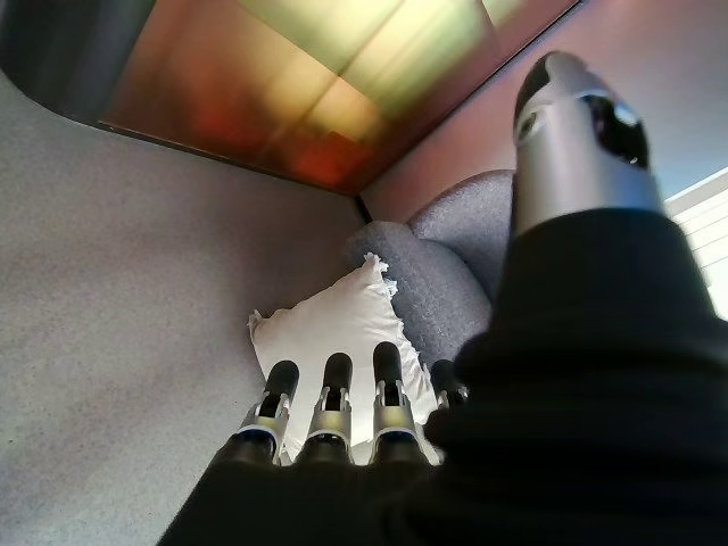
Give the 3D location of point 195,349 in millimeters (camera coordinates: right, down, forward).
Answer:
(-355, 146, 748)

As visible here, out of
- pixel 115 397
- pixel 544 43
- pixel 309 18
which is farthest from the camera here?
pixel 544 43

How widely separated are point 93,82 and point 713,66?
1.641 m

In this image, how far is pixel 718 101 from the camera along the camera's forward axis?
1010 mm

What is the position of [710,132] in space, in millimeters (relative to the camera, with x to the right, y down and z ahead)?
(1036, -444, 1029)

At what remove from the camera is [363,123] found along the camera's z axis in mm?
1274

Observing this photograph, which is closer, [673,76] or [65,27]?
[65,27]

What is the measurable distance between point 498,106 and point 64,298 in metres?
1.453

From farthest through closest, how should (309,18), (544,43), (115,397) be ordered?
(544,43), (309,18), (115,397)

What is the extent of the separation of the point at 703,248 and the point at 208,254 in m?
1.901

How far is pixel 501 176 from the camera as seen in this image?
100.0 cm

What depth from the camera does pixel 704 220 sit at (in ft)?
4.693

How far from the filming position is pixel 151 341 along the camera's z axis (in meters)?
0.693

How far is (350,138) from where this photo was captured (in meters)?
1.312

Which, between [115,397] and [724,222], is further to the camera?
[724,222]

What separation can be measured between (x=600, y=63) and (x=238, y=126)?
3.908ft

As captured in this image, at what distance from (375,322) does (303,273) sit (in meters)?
0.442

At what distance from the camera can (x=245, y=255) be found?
3.213ft

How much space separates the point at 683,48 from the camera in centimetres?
103.9

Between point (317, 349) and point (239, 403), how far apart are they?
20.8cm

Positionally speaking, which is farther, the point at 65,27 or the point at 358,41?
the point at 358,41

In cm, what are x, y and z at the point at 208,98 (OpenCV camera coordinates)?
(-39.9, -47.8, 91.5)

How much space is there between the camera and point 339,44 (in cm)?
95.4
